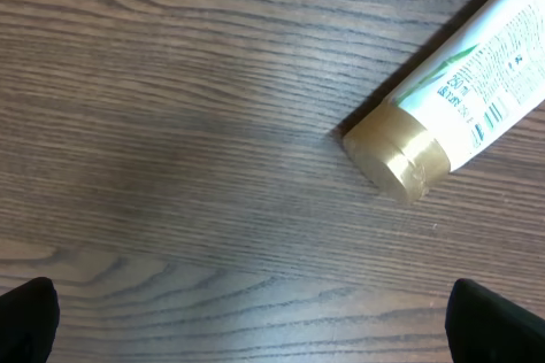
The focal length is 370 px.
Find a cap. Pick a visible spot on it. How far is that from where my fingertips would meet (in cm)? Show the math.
Where the fingertips would meet: at (243, 299), depth ≈ 9.5 cm
Cap: at (397, 153), depth ≈ 17.0 cm
Ahead = object depth − fingertip depth = 17.0 − 9.5 = 7.5 cm
Right of the fingertips ≈ 7.0 cm
Down from the fingertips ≈ -4.0 cm
Total distance = √(ahead² + right² + down²) = √(7.5² + 7.0² + (-4.0)²) = 11.0 cm
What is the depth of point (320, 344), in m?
0.239
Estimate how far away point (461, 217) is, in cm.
22.3
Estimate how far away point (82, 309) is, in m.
0.240
